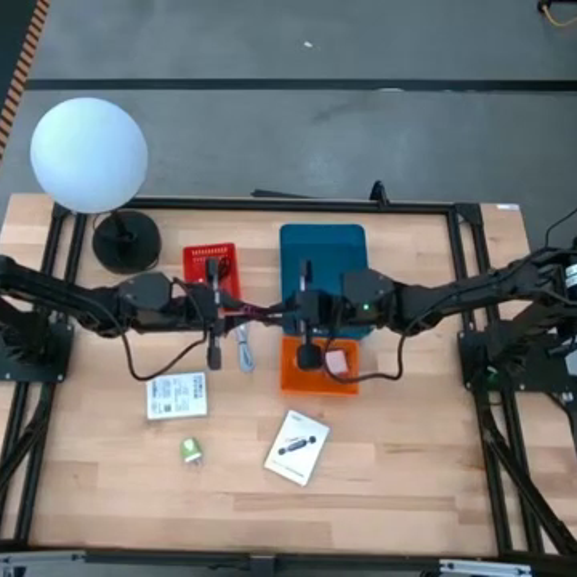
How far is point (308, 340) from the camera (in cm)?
86.0
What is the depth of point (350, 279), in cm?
77.5
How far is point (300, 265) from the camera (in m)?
0.862
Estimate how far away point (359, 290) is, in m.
0.764
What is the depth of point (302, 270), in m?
0.860
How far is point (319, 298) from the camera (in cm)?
79.8
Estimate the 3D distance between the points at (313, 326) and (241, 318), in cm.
12.4
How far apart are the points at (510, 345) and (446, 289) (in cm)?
20.8
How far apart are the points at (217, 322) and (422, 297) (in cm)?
32.8
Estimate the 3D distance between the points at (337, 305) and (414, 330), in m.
0.128
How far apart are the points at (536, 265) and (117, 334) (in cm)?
63.0
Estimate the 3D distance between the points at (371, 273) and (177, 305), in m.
0.309
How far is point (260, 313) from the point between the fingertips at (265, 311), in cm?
1.2
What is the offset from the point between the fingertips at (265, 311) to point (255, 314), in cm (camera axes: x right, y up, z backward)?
-1.6, -0.5, 1.1
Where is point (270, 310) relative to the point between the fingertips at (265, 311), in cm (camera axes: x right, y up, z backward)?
0.9, 0.2, -2.0
